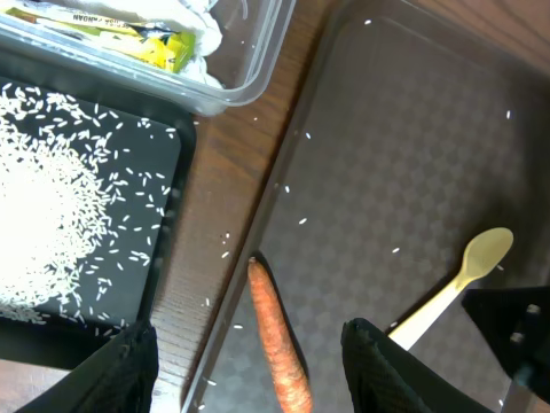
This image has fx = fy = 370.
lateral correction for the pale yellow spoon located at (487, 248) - right
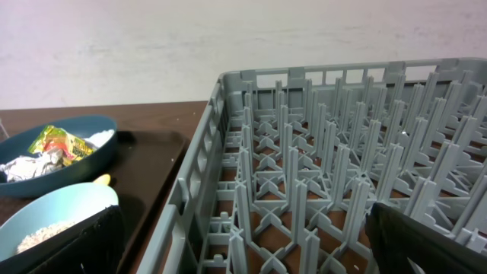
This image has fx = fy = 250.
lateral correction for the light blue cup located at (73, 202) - left
